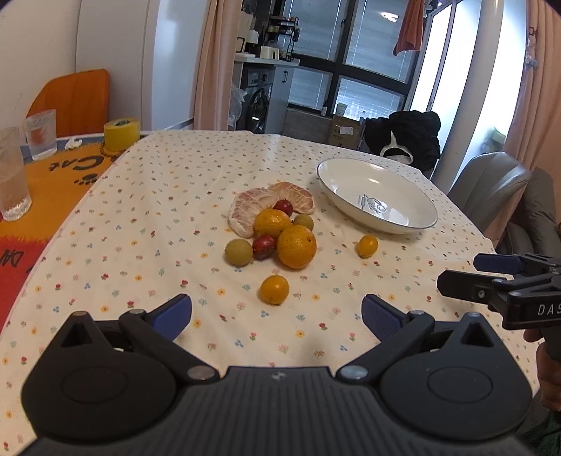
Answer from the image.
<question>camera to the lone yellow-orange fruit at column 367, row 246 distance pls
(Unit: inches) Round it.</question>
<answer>About 12 inches from the camera.</answer>
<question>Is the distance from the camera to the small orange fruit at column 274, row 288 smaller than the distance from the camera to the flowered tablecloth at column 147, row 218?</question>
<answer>Yes</answer>
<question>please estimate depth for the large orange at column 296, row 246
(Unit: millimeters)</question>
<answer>That's 251 millimeters.</answer>
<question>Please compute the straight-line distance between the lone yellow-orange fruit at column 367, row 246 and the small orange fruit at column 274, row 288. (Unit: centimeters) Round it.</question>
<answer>I get 14 centimeters.</answer>
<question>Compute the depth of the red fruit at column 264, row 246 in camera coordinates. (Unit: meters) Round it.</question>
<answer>It's roughly 0.26 meters from the lens.</answer>
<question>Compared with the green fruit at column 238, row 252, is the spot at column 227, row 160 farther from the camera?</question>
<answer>Yes</answer>
